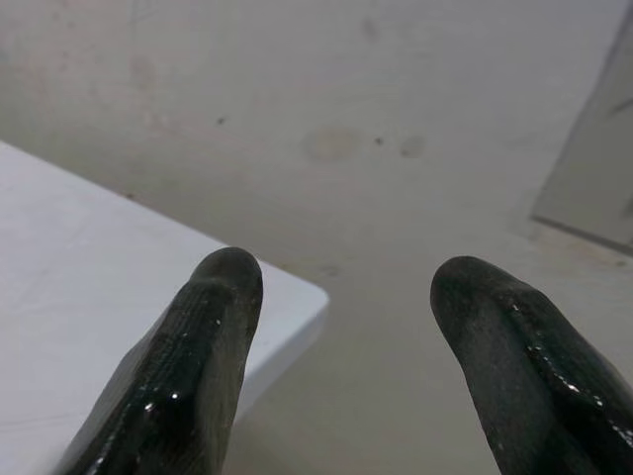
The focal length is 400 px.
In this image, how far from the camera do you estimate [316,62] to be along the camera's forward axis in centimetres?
50.9

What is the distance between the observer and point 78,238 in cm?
41.9

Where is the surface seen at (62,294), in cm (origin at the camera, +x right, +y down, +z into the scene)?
(-21.3, 4.9, 33.3)

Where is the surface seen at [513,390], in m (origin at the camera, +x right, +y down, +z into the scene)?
(0.033, 0.026, 0.069)

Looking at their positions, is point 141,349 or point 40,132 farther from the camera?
point 40,132

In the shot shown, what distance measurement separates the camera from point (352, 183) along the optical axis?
1.731 ft

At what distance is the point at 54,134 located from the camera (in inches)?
34.59

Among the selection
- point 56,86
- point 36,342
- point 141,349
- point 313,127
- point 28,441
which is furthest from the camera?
point 56,86

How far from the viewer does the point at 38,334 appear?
0.941 feet

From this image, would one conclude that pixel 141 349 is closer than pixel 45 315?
Yes

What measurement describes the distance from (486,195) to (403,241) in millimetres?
115

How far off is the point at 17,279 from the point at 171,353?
0.365m

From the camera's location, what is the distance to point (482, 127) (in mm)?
440

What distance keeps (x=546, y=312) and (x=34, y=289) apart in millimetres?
381

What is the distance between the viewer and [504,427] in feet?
0.235

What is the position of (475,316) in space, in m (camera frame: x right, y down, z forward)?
(0.032, 0.017, 0.083)

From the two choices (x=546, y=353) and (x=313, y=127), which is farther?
(x=313, y=127)

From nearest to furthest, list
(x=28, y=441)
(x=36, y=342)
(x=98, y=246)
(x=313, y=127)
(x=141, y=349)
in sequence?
1. (x=141, y=349)
2. (x=28, y=441)
3. (x=36, y=342)
4. (x=98, y=246)
5. (x=313, y=127)

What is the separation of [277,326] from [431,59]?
33.2cm

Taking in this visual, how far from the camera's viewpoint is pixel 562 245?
432 millimetres

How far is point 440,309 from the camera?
100 millimetres

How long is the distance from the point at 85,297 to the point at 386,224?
34.3 centimetres

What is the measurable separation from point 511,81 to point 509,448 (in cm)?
43.1
